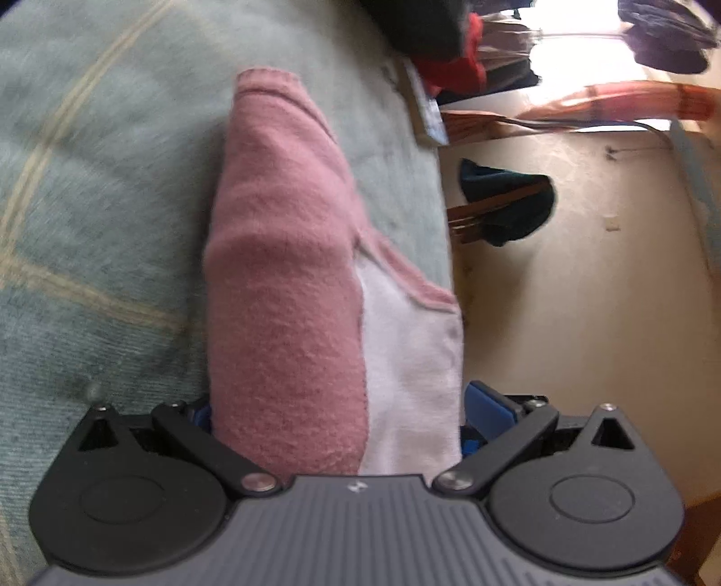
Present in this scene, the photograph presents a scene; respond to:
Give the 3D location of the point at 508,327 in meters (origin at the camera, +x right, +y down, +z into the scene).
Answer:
(0.737, 0.112, 1.538)

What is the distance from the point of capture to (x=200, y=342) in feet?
0.390

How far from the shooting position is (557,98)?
4.861 ft

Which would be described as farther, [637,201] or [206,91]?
[637,201]

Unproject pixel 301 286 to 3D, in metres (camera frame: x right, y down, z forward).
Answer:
(-0.018, -0.006, 0.106)

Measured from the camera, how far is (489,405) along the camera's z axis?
0.111 metres

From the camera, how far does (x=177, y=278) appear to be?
11.1 centimetres

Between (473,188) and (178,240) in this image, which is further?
(473,188)

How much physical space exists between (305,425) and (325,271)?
5.0 centimetres

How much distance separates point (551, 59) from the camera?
164.7 centimetres

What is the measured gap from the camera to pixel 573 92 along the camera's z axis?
139.2cm

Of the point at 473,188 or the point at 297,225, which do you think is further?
the point at 473,188

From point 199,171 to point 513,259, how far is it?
5.575 feet

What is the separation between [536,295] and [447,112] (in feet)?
4.152

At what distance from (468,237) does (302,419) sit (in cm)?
156.0

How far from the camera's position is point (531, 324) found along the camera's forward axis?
58.64 inches

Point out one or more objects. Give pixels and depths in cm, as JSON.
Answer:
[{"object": "grey-green checked bedcover", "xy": [90, 226], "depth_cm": 7.9}, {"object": "book", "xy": [428, 113], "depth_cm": 62.4}, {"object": "chair", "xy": [492, 201], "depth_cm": 121.7}]

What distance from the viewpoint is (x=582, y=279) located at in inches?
55.27
